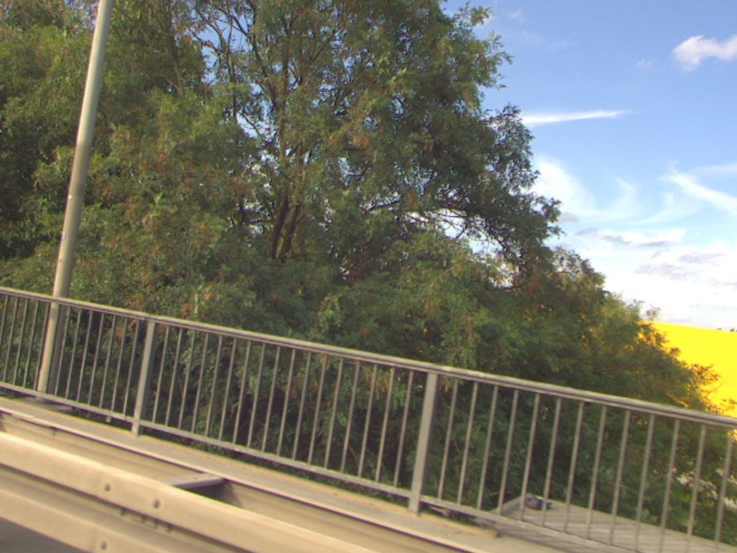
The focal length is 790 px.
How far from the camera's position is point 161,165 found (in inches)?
342

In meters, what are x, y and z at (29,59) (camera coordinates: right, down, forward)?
(-4.61, -2.83, 10.45)

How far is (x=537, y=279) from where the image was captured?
43.6 ft

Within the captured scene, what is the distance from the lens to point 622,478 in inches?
475

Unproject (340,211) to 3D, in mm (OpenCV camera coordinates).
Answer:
(-386, -827, 10404)

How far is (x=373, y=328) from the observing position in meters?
9.33

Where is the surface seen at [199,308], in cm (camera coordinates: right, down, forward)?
(-148, 27, 680)

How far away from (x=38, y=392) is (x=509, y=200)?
30.7 ft

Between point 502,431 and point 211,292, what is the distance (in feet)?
14.8

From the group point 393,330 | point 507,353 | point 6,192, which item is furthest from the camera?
point 6,192

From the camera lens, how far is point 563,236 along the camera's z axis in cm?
1461

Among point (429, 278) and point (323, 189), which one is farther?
point (323, 189)

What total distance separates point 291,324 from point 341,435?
1463mm

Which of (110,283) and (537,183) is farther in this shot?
(537,183)

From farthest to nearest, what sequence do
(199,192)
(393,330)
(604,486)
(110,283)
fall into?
1. (604,486)
2. (393,330)
3. (110,283)
4. (199,192)

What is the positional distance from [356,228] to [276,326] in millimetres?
2655

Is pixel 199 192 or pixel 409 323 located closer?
pixel 199 192

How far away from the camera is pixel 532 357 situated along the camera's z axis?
463 inches

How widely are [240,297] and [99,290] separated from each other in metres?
2.39

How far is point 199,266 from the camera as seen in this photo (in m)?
7.95

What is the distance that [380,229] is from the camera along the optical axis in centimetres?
1084

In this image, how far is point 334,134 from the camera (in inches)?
435

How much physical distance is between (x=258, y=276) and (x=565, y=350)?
6.86 metres
